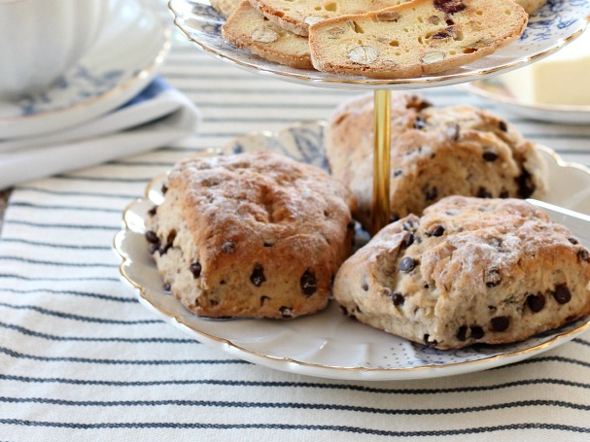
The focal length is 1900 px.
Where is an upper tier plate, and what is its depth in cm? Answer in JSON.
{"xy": [509, 56], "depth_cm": 64.5}
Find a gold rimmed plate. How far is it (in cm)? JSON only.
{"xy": [344, 335], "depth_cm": 68.6}
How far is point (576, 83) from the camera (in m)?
0.869
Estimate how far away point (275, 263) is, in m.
0.686
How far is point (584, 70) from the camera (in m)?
0.868
